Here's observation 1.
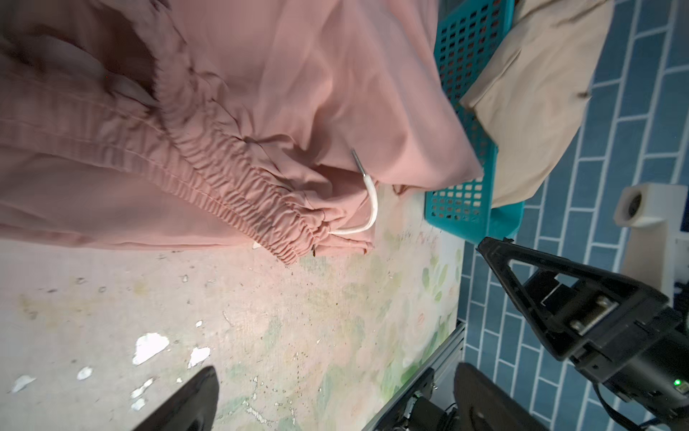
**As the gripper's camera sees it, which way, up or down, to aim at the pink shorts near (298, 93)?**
Up.

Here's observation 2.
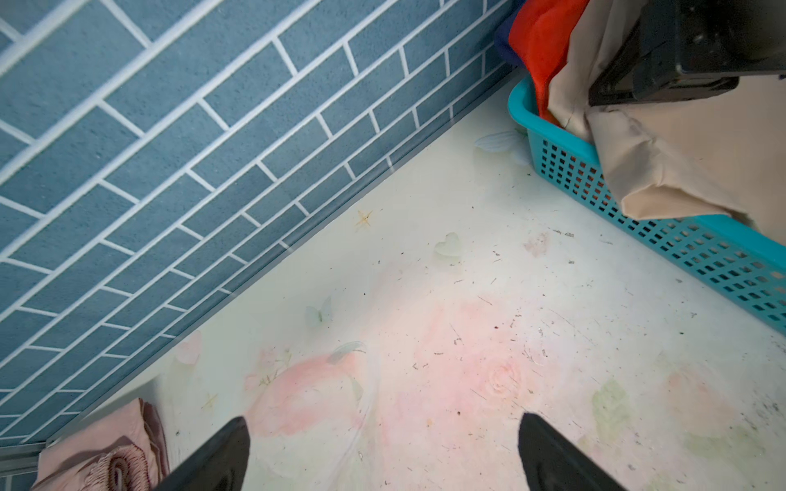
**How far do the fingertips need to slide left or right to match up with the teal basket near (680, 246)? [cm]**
27.8 centimeters right.

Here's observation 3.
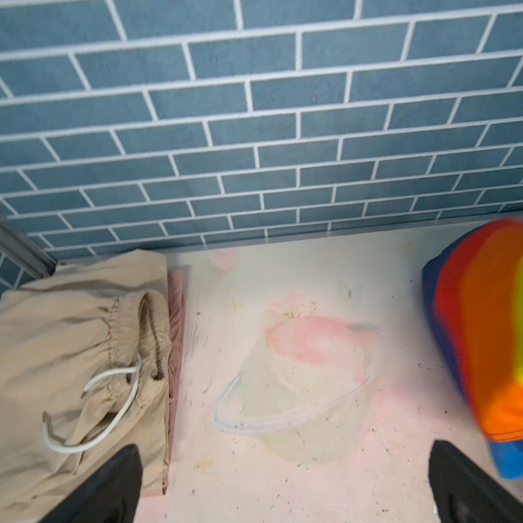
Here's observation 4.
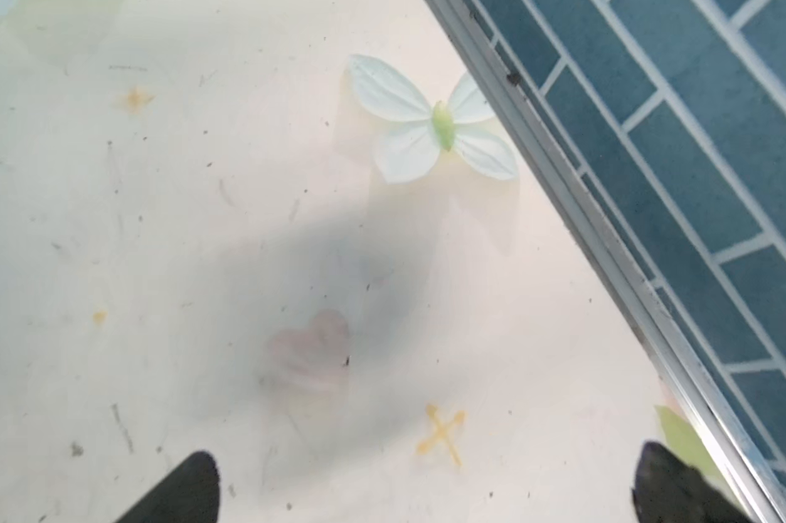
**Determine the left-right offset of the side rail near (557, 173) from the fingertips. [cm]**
10.0 centimeters right.

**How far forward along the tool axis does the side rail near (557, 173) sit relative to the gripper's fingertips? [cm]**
Approximately 21.8 centimeters.

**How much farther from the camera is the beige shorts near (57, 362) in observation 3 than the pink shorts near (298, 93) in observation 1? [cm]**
17.8 centimeters.

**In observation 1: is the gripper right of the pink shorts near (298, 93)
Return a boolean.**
True

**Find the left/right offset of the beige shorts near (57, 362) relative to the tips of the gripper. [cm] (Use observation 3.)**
27.3 centimeters left.

